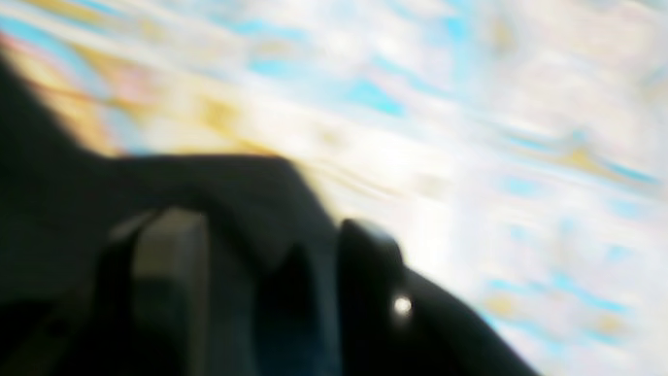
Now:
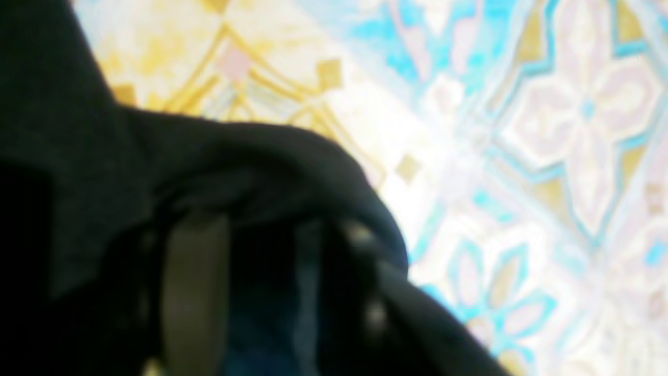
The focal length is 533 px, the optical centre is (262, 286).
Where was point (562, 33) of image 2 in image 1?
[534, 16]
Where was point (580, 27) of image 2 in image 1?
[550, 3]
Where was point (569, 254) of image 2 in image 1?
[630, 202]
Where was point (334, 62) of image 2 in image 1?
[332, 131]
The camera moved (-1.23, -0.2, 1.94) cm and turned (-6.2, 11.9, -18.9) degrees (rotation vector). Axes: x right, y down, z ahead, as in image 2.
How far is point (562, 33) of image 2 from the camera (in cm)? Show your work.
In image 1: (534, 16)
Lens distortion: small
Corrected for the turn = (534, 16) rotated by (6.2, -11.9, 18.9) degrees = (494, 54)
Shift in x = 494 - 562 = -68 px
Pixels from centre = 494 - 262 = 232 px
Depth = (focal length × move right - pixels from centre × move ahead) / shift = (533 × (-1.23) - 232 × 1.94) / (-68) = (-655.59 - 450.08) / (-68) = -1105.67 / (-68) = 16.3 cm
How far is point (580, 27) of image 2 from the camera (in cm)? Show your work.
In image 1: (550, 3)
Lens distortion: small
Corrected for the turn = (550, 3) rotated by (6.2, -11.9, 18.9) degrees = (511, 48)
Shift in x = 511 - 580 = -69 px
Pixels from centre = 511 - 262 = 249 px
Depth = (focal length × move right - pixels from centre × move ahead) / shift = (533 × (-1.23) - 249 × 1.94) / (-69) = (-655.59 - 483.06) / (-69) = -1138.65 / (-69) = 16.5 cm
